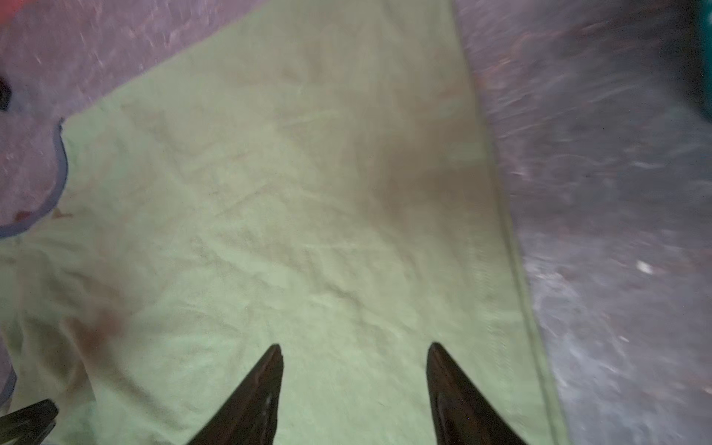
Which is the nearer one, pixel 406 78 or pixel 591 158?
pixel 591 158

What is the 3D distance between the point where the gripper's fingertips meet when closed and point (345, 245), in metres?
0.106

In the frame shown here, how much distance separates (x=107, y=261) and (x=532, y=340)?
41.9 centimetres

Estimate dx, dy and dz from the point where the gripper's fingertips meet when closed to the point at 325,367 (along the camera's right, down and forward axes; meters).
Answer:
(-0.020, 0.062, 0.106)

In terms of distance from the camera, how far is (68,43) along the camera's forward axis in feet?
1.050

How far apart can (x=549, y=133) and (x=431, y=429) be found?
201 millimetres

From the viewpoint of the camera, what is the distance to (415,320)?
0.587 ft

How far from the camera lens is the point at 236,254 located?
0.230 meters

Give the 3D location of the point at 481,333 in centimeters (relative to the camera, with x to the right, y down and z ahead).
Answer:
(8.6, 7.2, 16.6)

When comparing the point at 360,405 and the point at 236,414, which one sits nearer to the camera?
the point at 236,414

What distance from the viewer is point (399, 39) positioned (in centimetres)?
18.5

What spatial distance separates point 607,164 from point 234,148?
0.275m

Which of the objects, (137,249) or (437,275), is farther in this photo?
(137,249)

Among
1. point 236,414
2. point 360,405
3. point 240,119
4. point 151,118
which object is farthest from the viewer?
point 151,118

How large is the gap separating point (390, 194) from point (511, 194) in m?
0.078

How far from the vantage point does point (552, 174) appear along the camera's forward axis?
0.508 feet

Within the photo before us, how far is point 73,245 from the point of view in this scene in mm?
310

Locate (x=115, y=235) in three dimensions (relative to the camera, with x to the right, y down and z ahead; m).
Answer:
(-0.269, 0.020, 0.285)

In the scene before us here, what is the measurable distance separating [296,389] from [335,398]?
35 millimetres

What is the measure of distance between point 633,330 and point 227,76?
1.138 feet

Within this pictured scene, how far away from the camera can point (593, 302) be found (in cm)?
14.8

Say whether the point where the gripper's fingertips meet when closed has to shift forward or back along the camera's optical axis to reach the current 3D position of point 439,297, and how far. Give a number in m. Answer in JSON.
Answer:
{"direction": "forward", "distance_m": 0.080}

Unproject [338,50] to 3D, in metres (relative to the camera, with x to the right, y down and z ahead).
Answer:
(-0.010, -0.125, 0.201)

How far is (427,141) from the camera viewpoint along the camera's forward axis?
178 millimetres

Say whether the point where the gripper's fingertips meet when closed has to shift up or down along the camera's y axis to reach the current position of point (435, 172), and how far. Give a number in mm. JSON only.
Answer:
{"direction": "up", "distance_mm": 80}

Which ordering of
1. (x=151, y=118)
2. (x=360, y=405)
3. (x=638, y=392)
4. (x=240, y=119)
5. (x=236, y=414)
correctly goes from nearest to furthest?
(x=236, y=414)
(x=638, y=392)
(x=360, y=405)
(x=240, y=119)
(x=151, y=118)

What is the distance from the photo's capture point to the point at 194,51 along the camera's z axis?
0.822 feet
